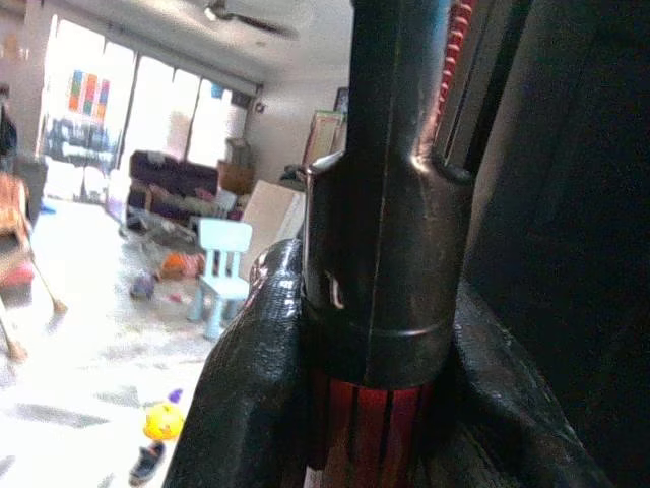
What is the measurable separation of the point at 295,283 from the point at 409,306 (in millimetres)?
24

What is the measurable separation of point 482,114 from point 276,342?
0.89 metres

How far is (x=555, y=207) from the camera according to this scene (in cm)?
78.8

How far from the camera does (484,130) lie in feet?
2.78

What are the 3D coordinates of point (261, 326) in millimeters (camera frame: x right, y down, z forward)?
(-10, 13, 64)

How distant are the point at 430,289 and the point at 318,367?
0.067 ft

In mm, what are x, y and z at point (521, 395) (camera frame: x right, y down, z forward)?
(26, 21, 55)

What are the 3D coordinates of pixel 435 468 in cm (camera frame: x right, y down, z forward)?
(1.6, 3.4, 6.2)

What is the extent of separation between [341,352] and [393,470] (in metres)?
0.02

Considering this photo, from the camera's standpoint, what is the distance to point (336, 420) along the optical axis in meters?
0.06

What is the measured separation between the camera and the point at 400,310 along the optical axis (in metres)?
0.06

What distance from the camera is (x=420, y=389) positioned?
61 millimetres

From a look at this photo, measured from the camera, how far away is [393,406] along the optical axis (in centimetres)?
6.1

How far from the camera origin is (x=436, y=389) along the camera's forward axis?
62mm

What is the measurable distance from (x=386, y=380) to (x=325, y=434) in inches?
0.63

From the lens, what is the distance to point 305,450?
6.7 centimetres

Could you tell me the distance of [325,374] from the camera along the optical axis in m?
0.06
